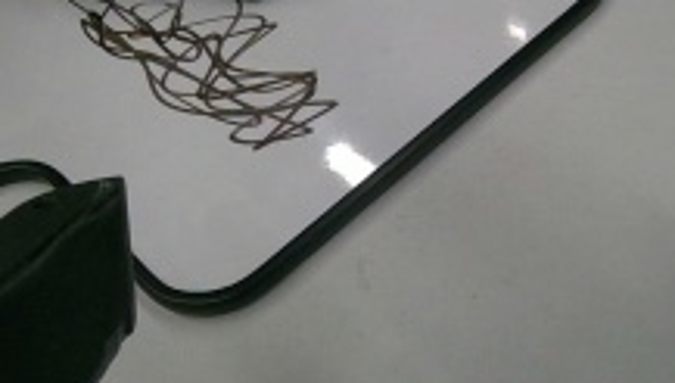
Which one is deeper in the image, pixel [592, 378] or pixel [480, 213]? Pixel [480, 213], by depth.
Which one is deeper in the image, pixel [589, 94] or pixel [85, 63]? Pixel [85, 63], by depth.
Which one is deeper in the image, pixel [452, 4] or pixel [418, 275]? Pixel [452, 4], by depth.
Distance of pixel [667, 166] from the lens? Pixel [667, 166] sits about 15.7 centimeters away.
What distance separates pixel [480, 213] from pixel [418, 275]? Approximately 2.2 centimeters.
